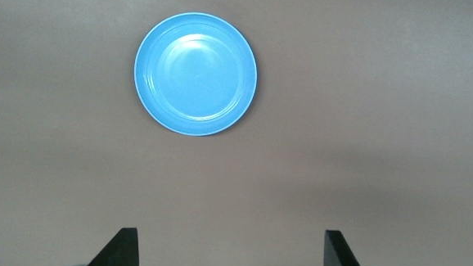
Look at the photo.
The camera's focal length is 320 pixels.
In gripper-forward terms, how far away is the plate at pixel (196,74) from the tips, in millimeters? Roughly 381 millimeters ahead of the tips.
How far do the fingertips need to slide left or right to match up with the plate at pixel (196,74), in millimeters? 83 millimeters left, roughly.
